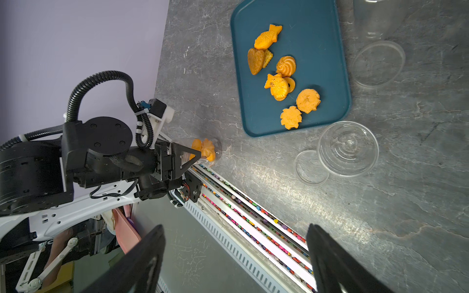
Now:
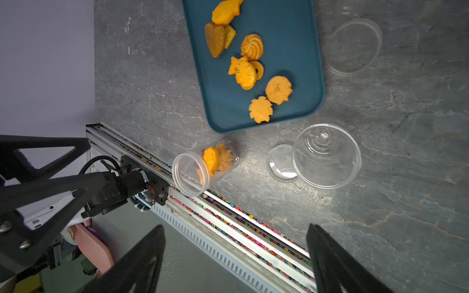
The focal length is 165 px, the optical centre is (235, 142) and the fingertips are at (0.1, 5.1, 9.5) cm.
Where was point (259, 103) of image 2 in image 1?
[289, 112]
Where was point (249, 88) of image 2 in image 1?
[281, 99]
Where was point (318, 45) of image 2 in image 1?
[344, 62]
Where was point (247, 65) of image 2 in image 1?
[281, 80]
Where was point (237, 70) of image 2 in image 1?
[272, 84]
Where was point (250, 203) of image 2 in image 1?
[276, 205]
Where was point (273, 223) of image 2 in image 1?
[297, 227]
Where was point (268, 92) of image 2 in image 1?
[298, 103]
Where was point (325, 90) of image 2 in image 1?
[351, 101]
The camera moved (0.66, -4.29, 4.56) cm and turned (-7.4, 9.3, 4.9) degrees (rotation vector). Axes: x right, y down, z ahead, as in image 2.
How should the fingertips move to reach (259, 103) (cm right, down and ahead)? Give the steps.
Same point in image 1: (289, 112)
Lens distortion: small
With the camera's turn undone = (289, 112) rotated by (7.4, -9.3, -4.9) degrees = (258, 87)
Disparity in y = 87 - 103 = -16 px
Pixels from centre = 87 - 142 = -55 px
Depth = (focal length * move down - pixels from centre * move ahead) / disparity = (165 * (-4.29) - (-55) * 4.56) / (-16) = (-707.85 - (-250.8)) / (-16) = -457.05 / (-16) = 28.6 cm
Right of the camera: about 4.1 cm
Down from the camera: about -6.3 cm
From the fingertips = (right, down, depth) - fingertips = (4.1, -6.3, 28.6) - (0.1, 5.1, 9.5) = (4.0, -11.4, 19.1) cm
Between the fingers? no
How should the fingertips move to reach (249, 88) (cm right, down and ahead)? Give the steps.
Same point in image 1: (281, 99)
Lens distortion: small
With the camera's turn undone = (281, 99) rotated by (7.4, -9.3, -4.9) degrees = (250, 74)
Disparity in y = 74 - 88 = -14 px
Pixels from centre = 74 - 142 = -68 px
Depth = (focal length * move down - pixels from centre * move ahead) / disparity = (165 * (-4.29) - (-68) * 4.56) / (-14) = (-707.85 - (-310.08)) / (-14) = -397.77 / (-14) = 28.4 cm
Right of the camera: about 2.3 cm
Down from the camera: about -8.6 cm
From the fingertips = (right, down, depth) - fingertips = (2.3, -8.6, 28.4) - (0.1, 5.1, 9.5) = (2.2, -13.7, 18.9) cm
Between the fingers? no
